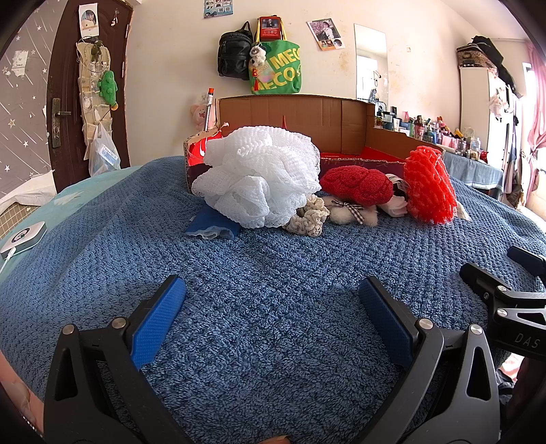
What's the 3D distance point (425, 199) to point (134, 157) (cm)? Leave out the unit.
173.7

Does point (134, 157) or point (425, 199) sit farther from the camera?
point (134, 157)

What's the camera's distance to point (288, 262) (cm)? Leave out the unit.
12.9

